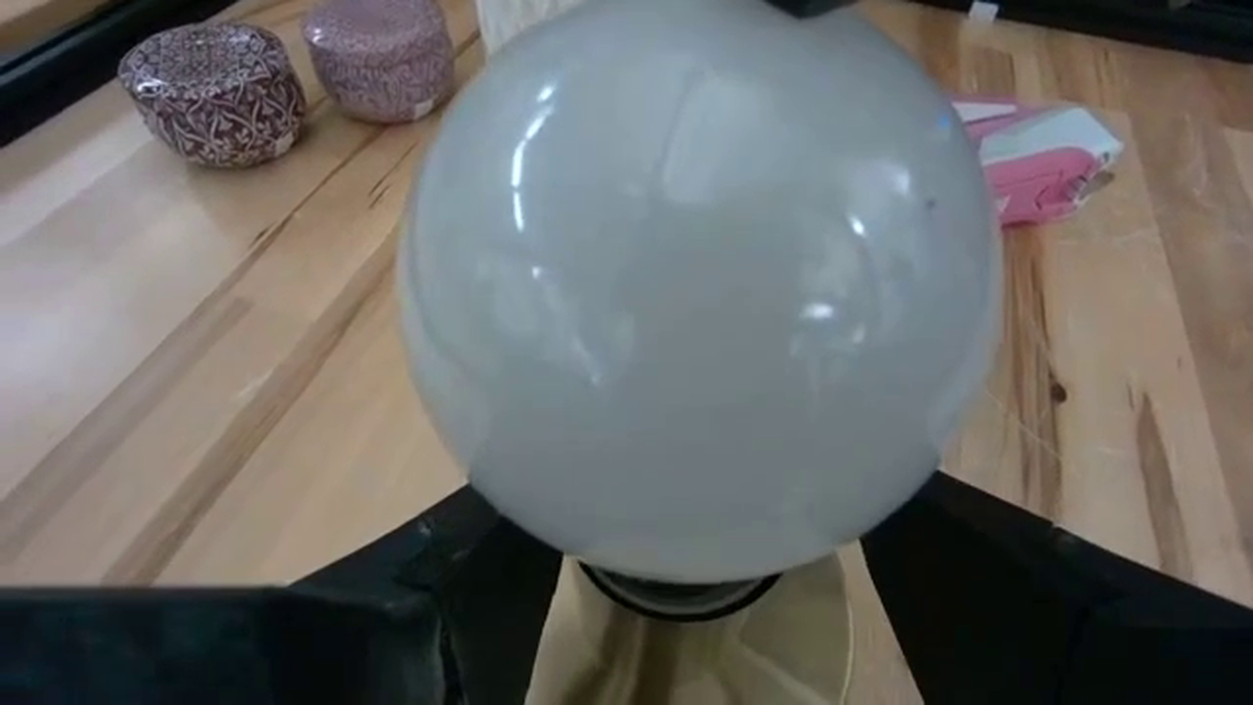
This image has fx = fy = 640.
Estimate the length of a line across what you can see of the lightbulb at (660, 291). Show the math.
Physical size ≈ 6.4 cm
Edge pixels: (402, 291), (999, 291)
Size in pixels = 999 - 402 = 597 px
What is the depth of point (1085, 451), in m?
0.208
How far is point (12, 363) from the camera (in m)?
0.209
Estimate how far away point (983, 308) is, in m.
0.065
